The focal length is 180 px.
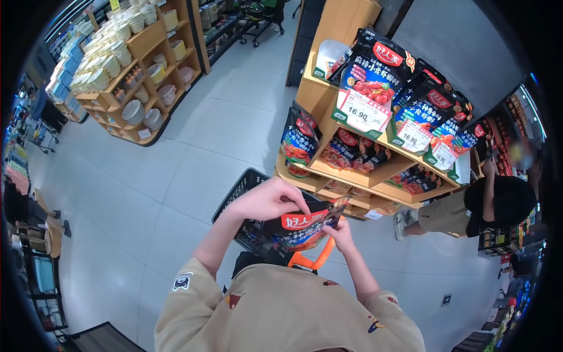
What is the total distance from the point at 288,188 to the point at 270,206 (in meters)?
0.043

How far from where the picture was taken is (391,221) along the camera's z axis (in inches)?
63.32

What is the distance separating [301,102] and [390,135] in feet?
1.278

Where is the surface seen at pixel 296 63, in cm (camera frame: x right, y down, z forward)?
(20.3, -136.0, 170.7)

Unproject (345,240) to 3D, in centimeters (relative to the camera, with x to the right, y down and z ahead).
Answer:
(16.6, 14.3, 41.2)

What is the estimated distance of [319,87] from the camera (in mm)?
616

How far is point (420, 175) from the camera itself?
0.711m

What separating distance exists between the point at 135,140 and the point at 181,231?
1118 millimetres

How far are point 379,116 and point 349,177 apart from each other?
0.471 meters

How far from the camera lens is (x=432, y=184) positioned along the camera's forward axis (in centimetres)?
70.1

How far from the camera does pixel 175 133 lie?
1.637m

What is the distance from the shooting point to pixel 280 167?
3.907ft

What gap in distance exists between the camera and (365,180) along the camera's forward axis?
0.872m

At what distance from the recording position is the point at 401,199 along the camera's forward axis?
35.72 inches

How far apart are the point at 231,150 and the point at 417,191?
154.4 centimetres

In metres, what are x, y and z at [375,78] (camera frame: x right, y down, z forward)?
(0.295, -0.319, 0.422)

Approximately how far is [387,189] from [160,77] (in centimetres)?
208.0

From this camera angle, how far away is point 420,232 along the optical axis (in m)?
1.365
